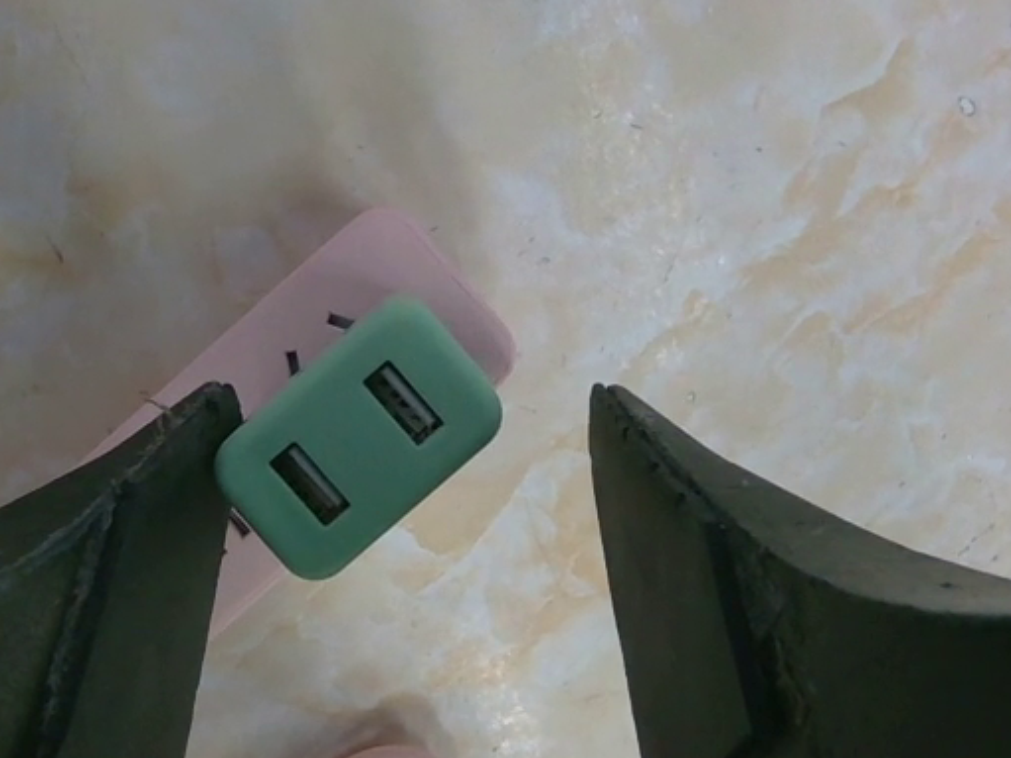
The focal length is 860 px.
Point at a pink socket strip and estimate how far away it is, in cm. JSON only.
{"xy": [378, 262], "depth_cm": 16.7}
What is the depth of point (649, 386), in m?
0.220
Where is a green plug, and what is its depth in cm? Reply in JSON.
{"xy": [384, 416], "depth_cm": 12.9}
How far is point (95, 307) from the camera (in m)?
0.187
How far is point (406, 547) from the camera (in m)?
0.218
